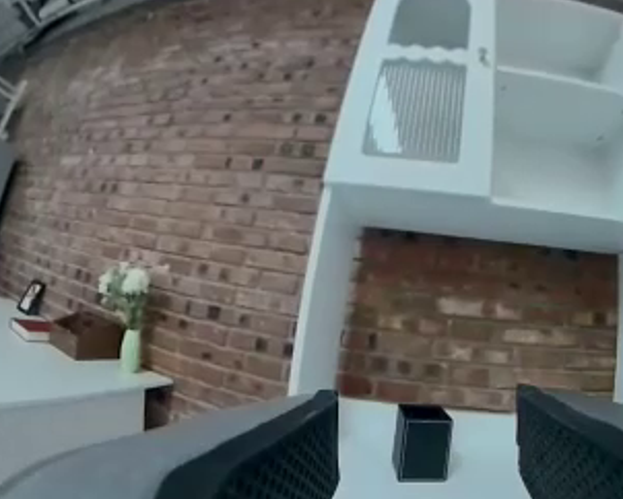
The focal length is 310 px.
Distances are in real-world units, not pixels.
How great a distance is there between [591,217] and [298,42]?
115.9 centimetres

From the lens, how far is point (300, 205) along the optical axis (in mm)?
925

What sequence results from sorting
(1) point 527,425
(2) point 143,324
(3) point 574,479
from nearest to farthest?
(3) point 574,479 < (1) point 527,425 < (2) point 143,324

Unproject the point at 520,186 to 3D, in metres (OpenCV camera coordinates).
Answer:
(0.520, -0.164, 0.657)

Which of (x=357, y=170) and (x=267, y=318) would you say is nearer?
(x=357, y=170)

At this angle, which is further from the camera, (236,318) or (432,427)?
(236,318)

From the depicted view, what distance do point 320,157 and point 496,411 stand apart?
2.819ft

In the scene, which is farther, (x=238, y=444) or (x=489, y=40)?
(x=489, y=40)

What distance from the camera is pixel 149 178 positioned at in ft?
3.816

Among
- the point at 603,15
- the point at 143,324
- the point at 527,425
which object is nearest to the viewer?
the point at 527,425

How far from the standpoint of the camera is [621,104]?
1.381 feet

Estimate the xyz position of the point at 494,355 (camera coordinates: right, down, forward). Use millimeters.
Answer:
(433, 275, 658)

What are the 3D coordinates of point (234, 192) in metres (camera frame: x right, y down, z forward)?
(-0.245, -0.174, 1.014)

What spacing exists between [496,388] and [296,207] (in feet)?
2.414

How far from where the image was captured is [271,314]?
2.900ft

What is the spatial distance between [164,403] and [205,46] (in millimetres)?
1353

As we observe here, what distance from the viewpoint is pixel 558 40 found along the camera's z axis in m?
0.586

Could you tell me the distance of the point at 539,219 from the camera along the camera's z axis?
1.537ft

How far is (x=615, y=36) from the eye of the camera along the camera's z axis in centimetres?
47.1

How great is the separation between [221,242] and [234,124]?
413 mm

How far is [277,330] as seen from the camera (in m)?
0.869

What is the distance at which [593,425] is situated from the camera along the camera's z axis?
46 millimetres

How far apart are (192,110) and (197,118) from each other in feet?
0.177
